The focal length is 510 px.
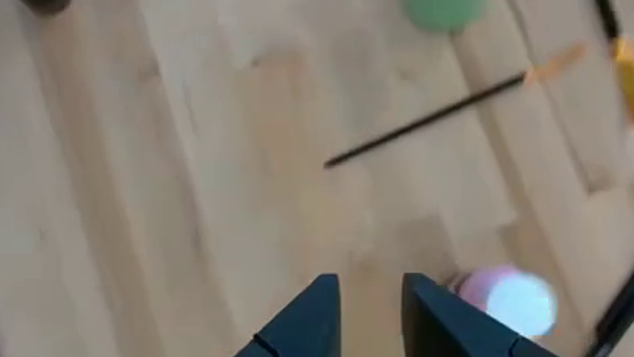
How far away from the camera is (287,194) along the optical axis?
0.998 ft

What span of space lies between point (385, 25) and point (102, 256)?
223 millimetres

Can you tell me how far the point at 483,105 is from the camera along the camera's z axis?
0.306 meters

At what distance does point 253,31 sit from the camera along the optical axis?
326 mm

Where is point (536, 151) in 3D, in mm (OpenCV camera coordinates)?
(131, -16, 298)

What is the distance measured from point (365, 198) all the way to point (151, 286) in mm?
136

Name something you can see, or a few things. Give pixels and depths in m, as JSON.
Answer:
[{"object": "pink bottle", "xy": [513, 300], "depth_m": 0.189}]

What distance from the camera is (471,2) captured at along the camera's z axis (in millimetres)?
291

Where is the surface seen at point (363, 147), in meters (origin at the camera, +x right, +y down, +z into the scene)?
(0.028, -0.018, 0.305)

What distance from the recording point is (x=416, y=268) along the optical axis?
11.43 inches

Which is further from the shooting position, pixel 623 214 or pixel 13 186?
pixel 13 186

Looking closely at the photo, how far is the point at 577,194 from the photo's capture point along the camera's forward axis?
0.292m

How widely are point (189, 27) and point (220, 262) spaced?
0.492 ft

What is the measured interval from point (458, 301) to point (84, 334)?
27.2 centimetres

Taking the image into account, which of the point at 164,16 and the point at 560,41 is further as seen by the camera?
the point at 164,16

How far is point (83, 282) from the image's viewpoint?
30.2 centimetres

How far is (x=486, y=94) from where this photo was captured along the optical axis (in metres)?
0.306

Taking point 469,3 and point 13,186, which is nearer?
point 469,3
